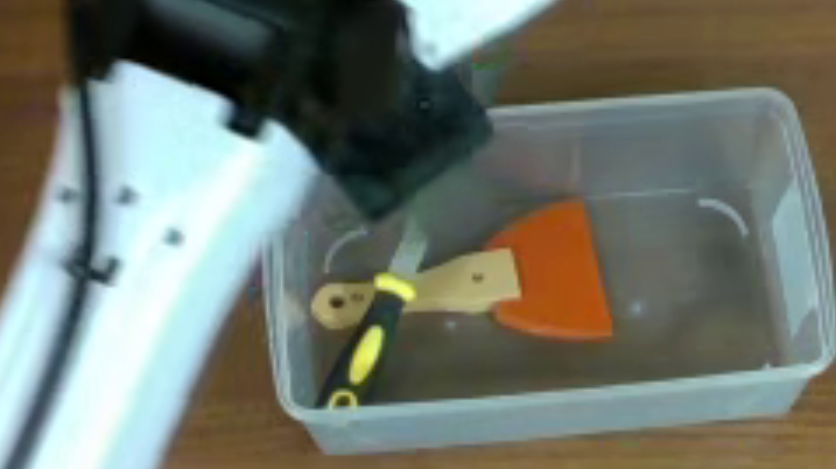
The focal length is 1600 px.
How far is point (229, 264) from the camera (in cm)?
47.2
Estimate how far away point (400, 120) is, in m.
0.641
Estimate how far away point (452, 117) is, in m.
0.642
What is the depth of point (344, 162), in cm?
64.2
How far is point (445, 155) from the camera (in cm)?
66.4
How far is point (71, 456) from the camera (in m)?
0.440
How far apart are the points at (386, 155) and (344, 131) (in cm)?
1.9
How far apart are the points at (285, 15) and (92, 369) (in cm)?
11.3
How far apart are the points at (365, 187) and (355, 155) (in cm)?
1.3
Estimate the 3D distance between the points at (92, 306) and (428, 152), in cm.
24.5
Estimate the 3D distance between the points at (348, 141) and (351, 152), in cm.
0.4
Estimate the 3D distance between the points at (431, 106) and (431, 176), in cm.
3.5
